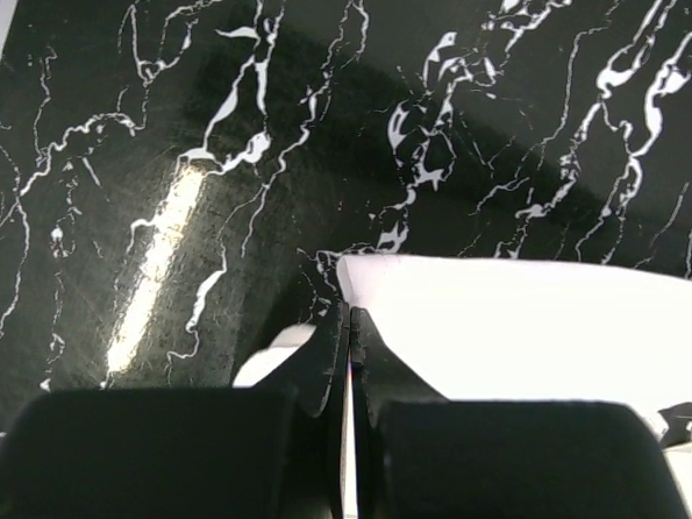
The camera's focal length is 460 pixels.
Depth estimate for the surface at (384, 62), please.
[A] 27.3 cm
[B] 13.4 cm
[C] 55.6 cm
[A] 27.3 cm
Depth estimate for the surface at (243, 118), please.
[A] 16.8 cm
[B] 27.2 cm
[B] 27.2 cm
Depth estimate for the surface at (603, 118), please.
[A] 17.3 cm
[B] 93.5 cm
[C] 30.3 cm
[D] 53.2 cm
[C] 30.3 cm
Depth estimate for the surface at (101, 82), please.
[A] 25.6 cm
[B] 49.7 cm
[A] 25.6 cm
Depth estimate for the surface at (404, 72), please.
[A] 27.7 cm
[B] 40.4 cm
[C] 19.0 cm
[A] 27.7 cm
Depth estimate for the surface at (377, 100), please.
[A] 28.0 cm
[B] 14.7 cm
[A] 28.0 cm
